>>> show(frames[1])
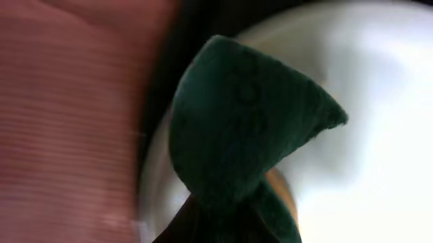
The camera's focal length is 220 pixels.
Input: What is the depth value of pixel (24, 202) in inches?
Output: Maybe 4.8in.
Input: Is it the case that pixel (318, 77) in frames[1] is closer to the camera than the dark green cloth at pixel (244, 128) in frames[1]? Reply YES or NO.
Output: NO
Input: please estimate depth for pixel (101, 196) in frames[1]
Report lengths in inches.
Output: Somewhere near 4.8in.
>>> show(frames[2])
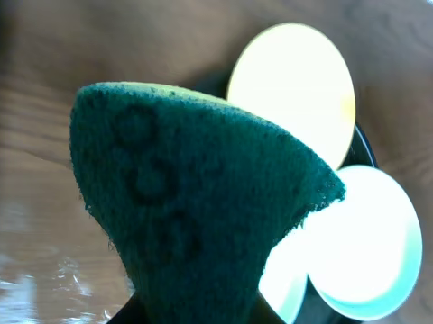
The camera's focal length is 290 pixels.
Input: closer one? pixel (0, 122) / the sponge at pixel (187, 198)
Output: The sponge at pixel (187, 198) is nearer the lens.
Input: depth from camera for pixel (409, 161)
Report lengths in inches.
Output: Depth: 19.6in.
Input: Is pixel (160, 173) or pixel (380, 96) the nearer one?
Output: I'd say pixel (160, 173).
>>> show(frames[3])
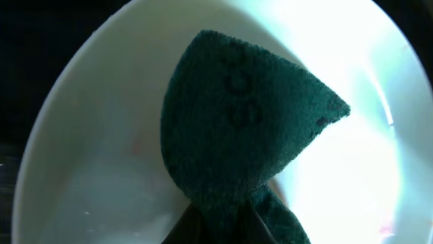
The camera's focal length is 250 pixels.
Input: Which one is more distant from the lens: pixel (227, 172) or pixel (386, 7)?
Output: Farther: pixel (386, 7)
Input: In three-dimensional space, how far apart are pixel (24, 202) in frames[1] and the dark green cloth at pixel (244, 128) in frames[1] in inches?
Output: About 5.3in.
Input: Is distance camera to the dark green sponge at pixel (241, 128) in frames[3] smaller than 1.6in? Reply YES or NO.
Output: NO
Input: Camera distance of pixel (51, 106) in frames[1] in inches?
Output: It's 4.5in away.
